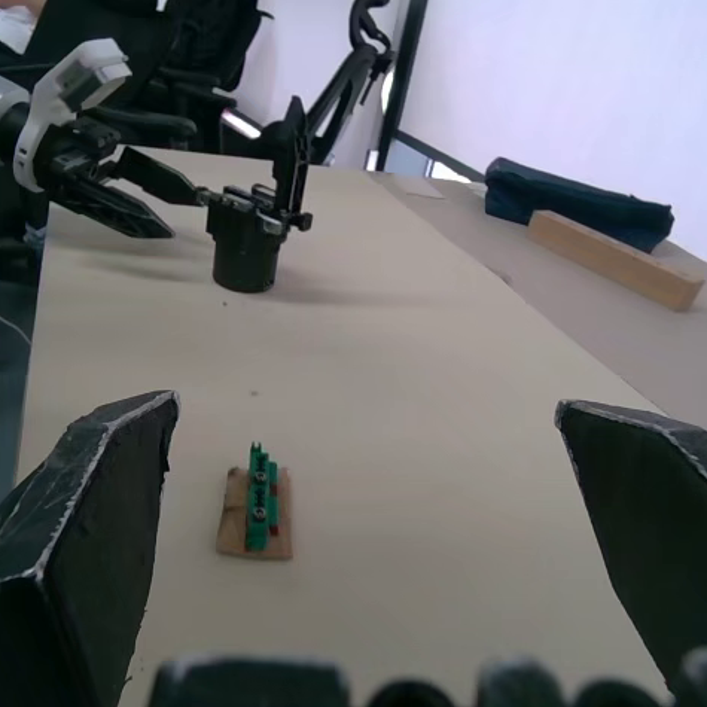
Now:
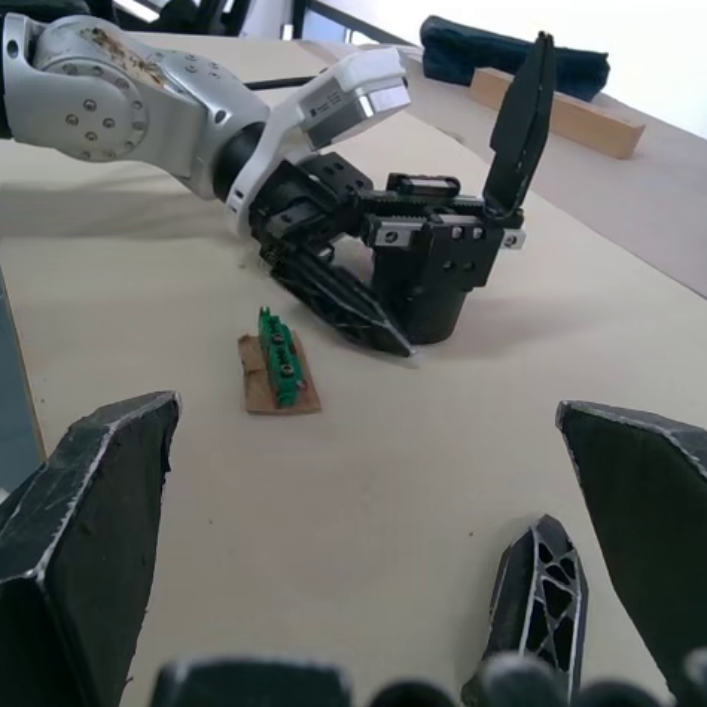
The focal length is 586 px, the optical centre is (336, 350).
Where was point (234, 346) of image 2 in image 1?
[224, 475]
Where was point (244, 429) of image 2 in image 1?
[207, 570]
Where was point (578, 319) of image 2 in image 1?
hidden
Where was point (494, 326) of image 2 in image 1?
[499, 486]
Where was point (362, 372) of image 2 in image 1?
[345, 522]
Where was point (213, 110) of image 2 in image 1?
moved
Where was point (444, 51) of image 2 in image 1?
[504, 191]
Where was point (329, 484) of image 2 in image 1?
[278, 646]
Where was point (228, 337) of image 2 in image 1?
[219, 466]
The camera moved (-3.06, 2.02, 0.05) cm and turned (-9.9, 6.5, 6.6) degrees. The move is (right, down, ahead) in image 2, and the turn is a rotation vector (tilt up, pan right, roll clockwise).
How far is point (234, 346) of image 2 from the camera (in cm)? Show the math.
Same point in image 1: (224, 475)
Lens distortion: small
Without the rotation = (224, 475) rotated by (9.9, -6.5, -6.6) degrees = (166, 390)
Parallax in x = 166 − 234 = -68 px
Pixels from centre = 166 − 336 = -170 px
Depth = (focal length × move right − pixels from centre × move ahead) ÷ parallax = (586 × (-3.06) − (-170) × 0.05) ÷ (-68) = (-1793.16 − (-8.5)) ÷ (-68) = -1784.66 ÷ (-68) = 26.2 cm
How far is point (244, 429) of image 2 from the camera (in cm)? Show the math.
Same point in image 1: (207, 570)
Lens distortion: small
Without the rotation = (207, 570) rotated by (9.9, -6.5, -6.6) degrees = (164, 482)
Parallax in x = 164 − 244 = -80 px
Pixels from centre = 164 − 336 = -172 px
Depth = (focal length × move right − pixels from centre × move ahead) ÷ parallax = (586 × (-3.06) − (-172) × 0.05) ÷ (-80) = (-1793.16 − (-8.6)) ÷ (-80) = -1784.56 ÷ (-80) = 22.3 cm
